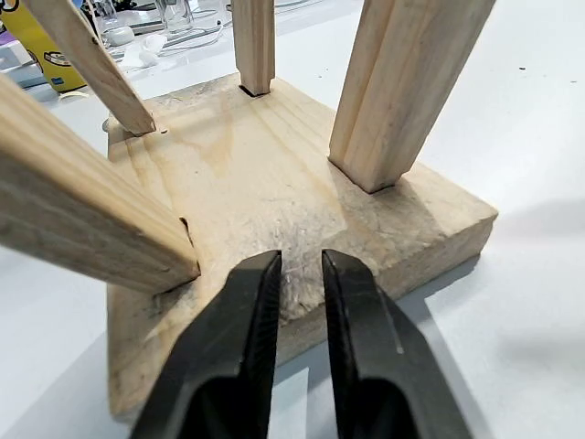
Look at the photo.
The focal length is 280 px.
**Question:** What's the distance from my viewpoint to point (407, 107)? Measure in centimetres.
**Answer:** Around 10.2 cm

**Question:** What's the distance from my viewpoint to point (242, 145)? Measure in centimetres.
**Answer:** Around 17.4 cm

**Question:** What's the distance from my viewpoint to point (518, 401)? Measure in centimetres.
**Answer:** Around 8.9 cm

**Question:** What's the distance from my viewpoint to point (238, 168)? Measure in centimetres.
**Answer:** Around 15.7 cm

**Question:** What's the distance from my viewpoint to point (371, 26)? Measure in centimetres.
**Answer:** Around 9.9 cm

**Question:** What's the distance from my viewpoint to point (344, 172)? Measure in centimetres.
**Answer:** Around 14.0 cm

